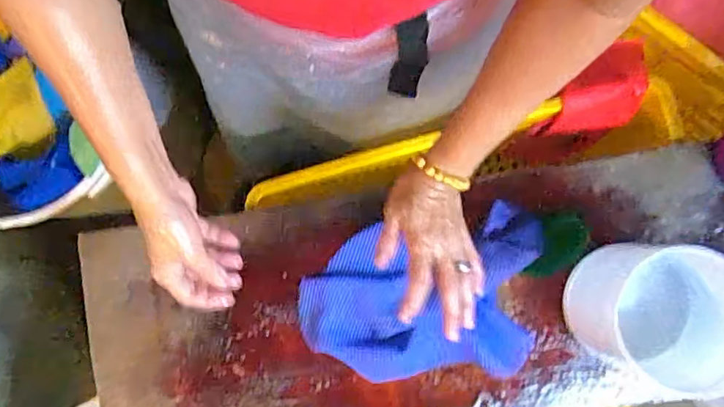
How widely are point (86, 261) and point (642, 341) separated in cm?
72.0

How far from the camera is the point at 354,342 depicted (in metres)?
0.71

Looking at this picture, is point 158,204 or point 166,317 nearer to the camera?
point 158,204

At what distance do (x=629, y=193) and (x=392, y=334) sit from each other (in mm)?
366

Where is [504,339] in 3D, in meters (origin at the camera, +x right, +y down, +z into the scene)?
(0.185, 0.178, 0.728)

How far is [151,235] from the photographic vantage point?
0.49m

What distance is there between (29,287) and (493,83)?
111.4 cm

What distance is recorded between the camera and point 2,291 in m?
1.09

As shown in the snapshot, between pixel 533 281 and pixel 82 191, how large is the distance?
67.9 centimetres

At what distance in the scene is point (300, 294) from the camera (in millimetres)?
739

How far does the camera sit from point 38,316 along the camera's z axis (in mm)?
1175

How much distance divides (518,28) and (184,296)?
1.266ft

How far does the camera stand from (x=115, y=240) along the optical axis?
740 mm

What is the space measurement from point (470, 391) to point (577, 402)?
13.7 centimetres

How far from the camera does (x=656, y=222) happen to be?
72.9 cm

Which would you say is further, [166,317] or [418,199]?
[166,317]

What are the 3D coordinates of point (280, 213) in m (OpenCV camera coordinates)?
(-0.112, 0.015, 0.761)

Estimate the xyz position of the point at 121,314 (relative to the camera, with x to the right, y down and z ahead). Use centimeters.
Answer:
(-32.3, 14.9, 73.7)

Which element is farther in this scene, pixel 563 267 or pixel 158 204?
pixel 563 267

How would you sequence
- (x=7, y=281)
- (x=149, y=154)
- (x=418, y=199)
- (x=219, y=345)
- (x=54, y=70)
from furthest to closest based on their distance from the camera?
(x=7, y=281) → (x=219, y=345) → (x=418, y=199) → (x=149, y=154) → (x=54, y=70)

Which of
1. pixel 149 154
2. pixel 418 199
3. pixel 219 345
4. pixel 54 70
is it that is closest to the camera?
pixel 54 70

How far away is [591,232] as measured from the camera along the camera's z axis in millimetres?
753

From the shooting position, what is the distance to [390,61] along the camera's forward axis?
527mm
